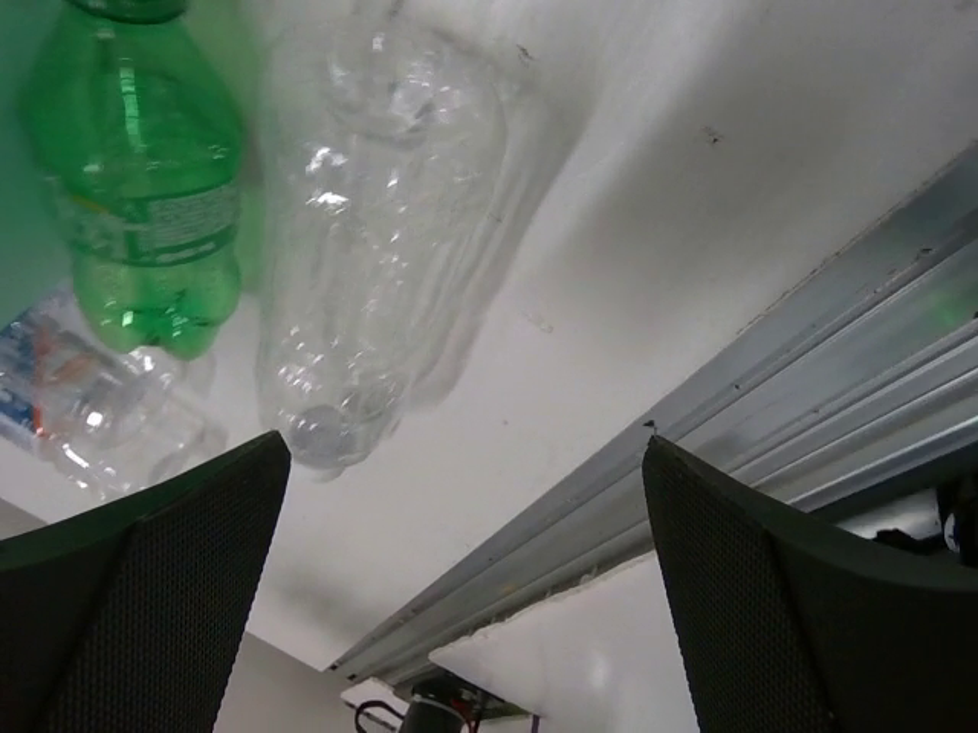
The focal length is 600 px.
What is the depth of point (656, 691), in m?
0.432
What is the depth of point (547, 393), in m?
0.256
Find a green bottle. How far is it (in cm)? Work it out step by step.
Location: (133, 125)
Edge pixels: (53, 203), (243, 145)
Apparent size = √((243 − 53)² + (203 − 145)²) = 199 px
Actual size ≈ 6.0 cm
Depth = focal length × actual size / apparent size = 600 × 6.0 / 199 = 18.1 cm
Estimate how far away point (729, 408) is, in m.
0.229
